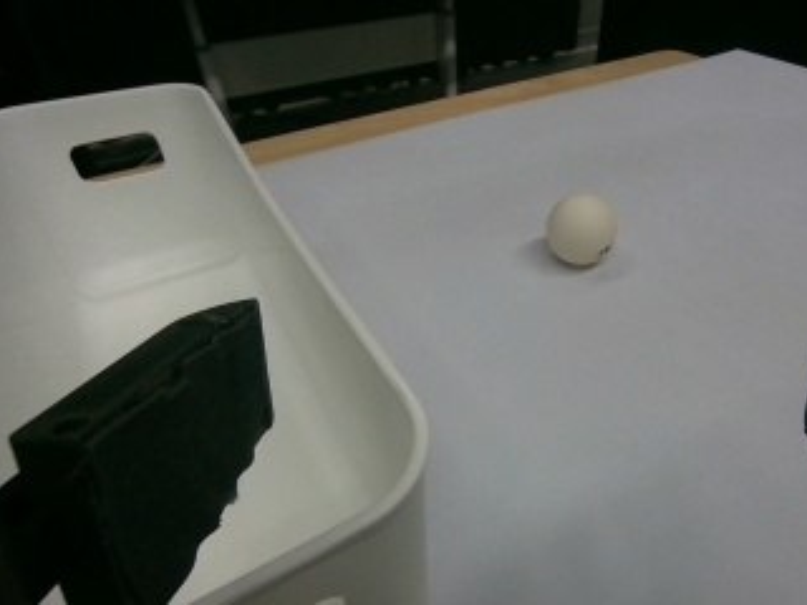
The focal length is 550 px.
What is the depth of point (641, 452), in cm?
22.3
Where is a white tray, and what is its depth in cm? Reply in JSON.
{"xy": [92, 258], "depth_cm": 29.5}
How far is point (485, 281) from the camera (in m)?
0.31
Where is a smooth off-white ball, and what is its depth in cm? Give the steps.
Location: (581, 220)
Edge pixels: (548, 230), (616, 230)
Size in pixels = 616 - 548 = 68 px
True size ≈ 3.8 cm
Depth = focal length · true size / size in pixels = 550 · 3.8 / 68 = 30.7 cm
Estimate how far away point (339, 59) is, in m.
1.72
